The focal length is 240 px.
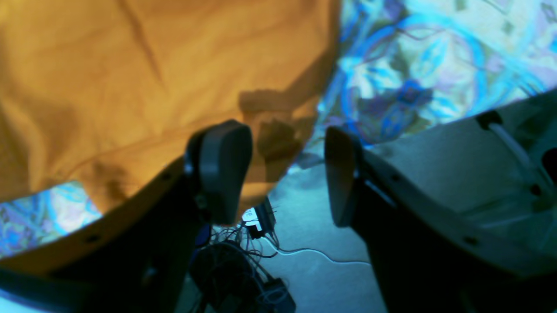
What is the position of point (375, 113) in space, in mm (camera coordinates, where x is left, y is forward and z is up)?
(-66, 161, 30)

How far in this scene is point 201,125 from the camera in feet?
0.555

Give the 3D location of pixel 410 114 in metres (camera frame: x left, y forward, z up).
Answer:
(-0.089, 0.159, 0.029)

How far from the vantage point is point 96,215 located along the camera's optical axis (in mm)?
191

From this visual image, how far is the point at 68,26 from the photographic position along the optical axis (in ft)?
0.518

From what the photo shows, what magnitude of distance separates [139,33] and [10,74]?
4.07 inches

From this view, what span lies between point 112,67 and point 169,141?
2.44 inches

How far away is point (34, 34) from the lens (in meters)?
0.160

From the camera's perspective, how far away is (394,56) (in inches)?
5.90

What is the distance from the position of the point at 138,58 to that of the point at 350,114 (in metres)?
0.149

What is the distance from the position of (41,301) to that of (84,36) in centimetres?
18.4

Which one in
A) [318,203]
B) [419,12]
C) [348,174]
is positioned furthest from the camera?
[318,203]

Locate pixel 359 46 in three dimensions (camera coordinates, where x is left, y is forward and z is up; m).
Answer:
(-0.052, 0.150, 0.071)

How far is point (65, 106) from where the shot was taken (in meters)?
0.171

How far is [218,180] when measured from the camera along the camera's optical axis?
8.3 cm

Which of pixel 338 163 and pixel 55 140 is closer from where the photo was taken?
pixel 338 163

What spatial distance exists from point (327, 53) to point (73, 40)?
171mm

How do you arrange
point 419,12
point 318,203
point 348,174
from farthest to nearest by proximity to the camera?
point 318,203, point 419,12, point 348,174

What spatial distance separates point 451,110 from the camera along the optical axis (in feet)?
0.512

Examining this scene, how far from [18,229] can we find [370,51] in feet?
1.021

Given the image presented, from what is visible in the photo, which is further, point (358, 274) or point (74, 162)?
point (358, 274)

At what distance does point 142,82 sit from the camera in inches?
6.48

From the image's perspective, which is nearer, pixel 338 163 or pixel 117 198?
pixel 338 163
